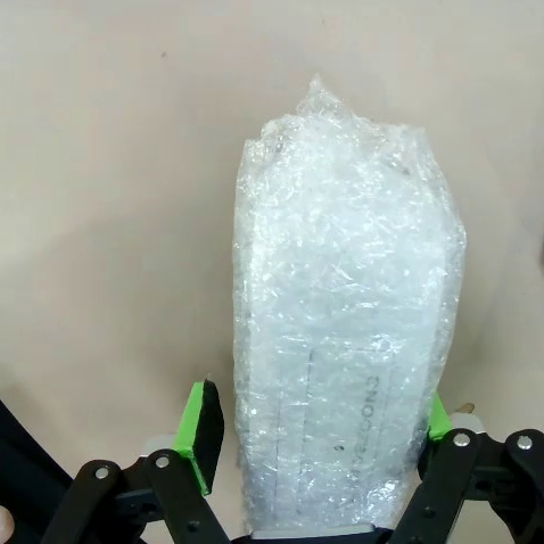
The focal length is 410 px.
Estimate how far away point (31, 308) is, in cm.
19.5
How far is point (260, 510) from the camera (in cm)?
11.4
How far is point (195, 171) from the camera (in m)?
0.165
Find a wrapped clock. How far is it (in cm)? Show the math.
Pixel: (345, 294)
Endpoints: (233, 308), (456, 308)
Size in the image = 456 - 233 = 223 px
Real size: about 5.5 cm
Distance from the camera = focal length * real size / size in the image = 410 * 5.5 / 223 = 10.1 cm
